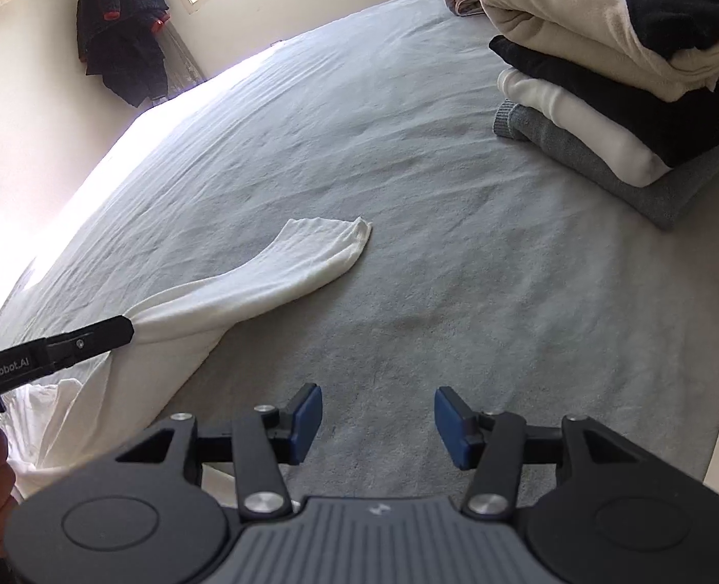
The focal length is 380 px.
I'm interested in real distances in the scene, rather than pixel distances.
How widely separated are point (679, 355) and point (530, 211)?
0.143 m

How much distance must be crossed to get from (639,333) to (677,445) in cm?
6.4

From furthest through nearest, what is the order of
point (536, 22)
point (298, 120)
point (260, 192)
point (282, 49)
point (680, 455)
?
point (282, 49) > point (298, 120) > point (260, 192) > point (536, 22) > point (680, 455)

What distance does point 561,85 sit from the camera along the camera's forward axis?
0.208m

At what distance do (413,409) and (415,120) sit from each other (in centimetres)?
31.6

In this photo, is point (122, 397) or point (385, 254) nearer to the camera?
point (122, 397)

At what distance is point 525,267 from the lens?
0.218 m

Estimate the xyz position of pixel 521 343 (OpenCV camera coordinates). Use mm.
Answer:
(85, 27, 187)

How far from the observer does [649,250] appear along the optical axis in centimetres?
18.5

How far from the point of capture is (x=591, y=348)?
0.551ft

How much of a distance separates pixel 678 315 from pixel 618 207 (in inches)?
3.75

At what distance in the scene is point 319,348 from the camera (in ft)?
0.794

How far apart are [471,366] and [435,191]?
0.534ft

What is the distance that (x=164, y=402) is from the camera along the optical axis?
0.243m

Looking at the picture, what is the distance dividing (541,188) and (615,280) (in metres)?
0.100

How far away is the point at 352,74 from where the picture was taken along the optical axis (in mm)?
583

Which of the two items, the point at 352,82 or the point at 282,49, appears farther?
the point at 282,49

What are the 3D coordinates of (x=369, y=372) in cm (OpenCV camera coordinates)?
(0.6, 4.6, 21.6)

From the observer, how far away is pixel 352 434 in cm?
19.5

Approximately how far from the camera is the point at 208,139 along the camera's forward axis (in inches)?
26.81

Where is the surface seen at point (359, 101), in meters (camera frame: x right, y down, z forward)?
(-0.002, -0.262, 0.482)

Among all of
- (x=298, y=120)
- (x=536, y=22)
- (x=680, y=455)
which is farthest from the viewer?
(x=298, y=120)
